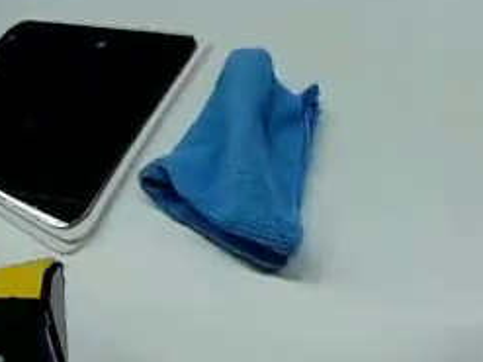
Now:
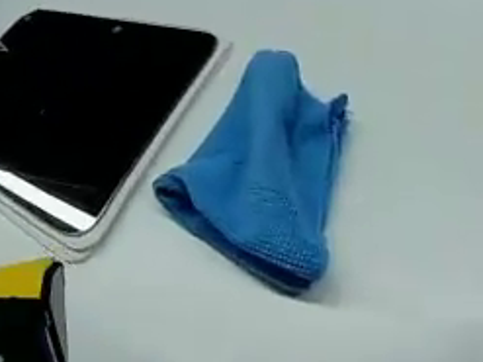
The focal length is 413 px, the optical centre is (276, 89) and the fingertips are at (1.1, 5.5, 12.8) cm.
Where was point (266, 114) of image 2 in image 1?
[244, 106]
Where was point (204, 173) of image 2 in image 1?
[186, 162]
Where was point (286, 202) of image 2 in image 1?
[262, 184]
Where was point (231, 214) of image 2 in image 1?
[211, 195]
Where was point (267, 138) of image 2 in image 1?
[245, 128]
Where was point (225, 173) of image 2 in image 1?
[206, 160]
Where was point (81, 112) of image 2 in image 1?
[68, 115]
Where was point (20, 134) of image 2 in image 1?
[10, 139]
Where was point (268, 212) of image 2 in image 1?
[246, 192]
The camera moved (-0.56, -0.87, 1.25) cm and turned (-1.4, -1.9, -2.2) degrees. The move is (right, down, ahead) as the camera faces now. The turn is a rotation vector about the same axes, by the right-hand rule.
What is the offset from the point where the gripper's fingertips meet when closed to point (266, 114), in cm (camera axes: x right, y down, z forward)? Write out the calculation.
Same point in image 1: (244, 106)
Lens distortion: small
Corrected for the turn = (244, 106) rotated by (1.4, 1.9, 2.2) degrees = (257, 95)
Disparity in y = 95 - 114 = -19 px
Pixels from centre = 95 - 89 = 6 px
Depth = (focal length * move down - pixels from centre * move ahead) / disparity = (413 * (-0.87) - 6 * 1.25) / (-19) = (-359.31 - 7.5) / (-19) = -366.81 / (-19) = 19.3 cm
Right of the camera = (x - centre x) * depth / focal length = (266 - 276) * 19.3 / 413 = -0.5 cm
Down from the camera = (y - centre y) * depth / focal length = (114 - 89) * 19.3 / 413 = 1.2 cm
Offset = (right, down, depth) - fingertips = (-0.5, 1.2, 19.3) - (1.1, 5.5, 12.8) = (-1.6, -4.3, 6.5) cm
If I closed now, would that point be between the fingertips? no
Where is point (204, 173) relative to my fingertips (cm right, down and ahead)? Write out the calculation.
Same point in image 1: (186, 162)
Lens distortion: small
Corrected for the turn = (186, 162) rotated by (1.4, 1.9, 2.2) degrees = (198, 148)
Disparity in y = 148 - 173 = -25 px
Pixels from centre = 148 - 89 = 59 px
Depth = (focal length * move down - pixels from centre * move ahead) / disparity = (413 * (-0.87) - 59 * 1.25) / (-25) = (-359.31 - 73.75) / (-25) = -433.06 / (-25) = 17.3 cm
Right of the camera = (x - centre x) * depth / focal length = (204 - 276) * 17.3 / 413 = -3.0 cm
Down from the camera = (y - centre y) * depth / focal length = (173 - 89) * 17.3 / 413 = 3.5 cm
Offset = (right, down, depth) - fingertips = (-3.0, 3.5, 17.3) - (1.1, 5.5, 12.8) = (-4.1, -2.0, 4.5) cm
If I closed now, would that point be between the fingertips? no
